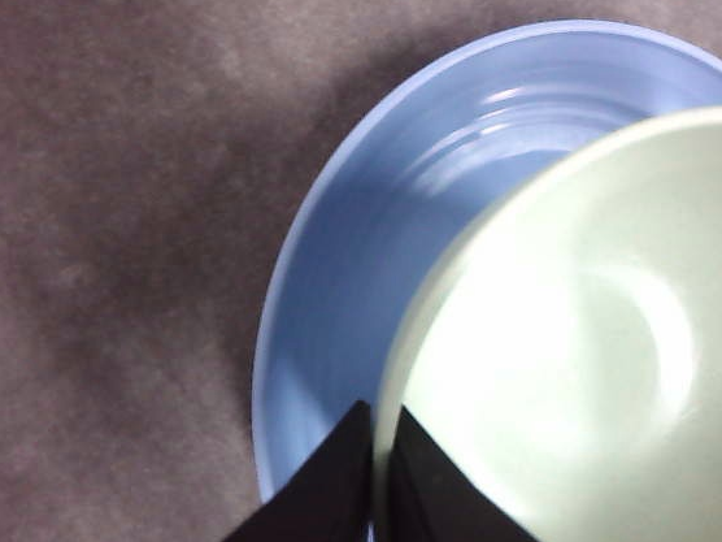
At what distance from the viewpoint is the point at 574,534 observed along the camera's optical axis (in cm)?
14.5

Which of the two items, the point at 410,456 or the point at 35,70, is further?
the point at 35,70

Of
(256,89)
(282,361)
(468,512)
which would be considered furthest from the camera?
(256,89)

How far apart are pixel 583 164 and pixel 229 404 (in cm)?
10.9

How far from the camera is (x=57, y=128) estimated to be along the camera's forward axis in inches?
5.99

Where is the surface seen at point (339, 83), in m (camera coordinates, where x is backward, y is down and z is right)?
(-0.170, -0.054, -0.006)

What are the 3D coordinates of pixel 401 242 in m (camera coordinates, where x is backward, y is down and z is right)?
(-0.164, -0.008, 0.011)

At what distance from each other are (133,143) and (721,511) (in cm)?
17.6

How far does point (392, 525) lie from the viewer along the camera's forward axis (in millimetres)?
98

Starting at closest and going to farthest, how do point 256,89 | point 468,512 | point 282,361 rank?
1. point 468,512
2. point 282,361
3. point 256,89

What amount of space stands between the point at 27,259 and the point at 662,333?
0.161 meters

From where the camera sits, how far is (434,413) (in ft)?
0.445

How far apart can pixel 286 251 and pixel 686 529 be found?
0.121 m

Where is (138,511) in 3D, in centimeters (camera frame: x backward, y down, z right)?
(-15.3, 6.1, -5.7)

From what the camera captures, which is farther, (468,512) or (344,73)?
(344,73)

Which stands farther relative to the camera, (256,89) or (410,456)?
(256,89)

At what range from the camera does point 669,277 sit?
0.474 feet

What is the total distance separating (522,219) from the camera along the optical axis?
124 millimetres

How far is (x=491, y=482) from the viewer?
14.4 centimetres

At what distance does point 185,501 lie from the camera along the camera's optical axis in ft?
0.509

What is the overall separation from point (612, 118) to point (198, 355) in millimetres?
138

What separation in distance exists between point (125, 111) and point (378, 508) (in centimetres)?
11.9

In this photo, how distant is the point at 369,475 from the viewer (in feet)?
0.327
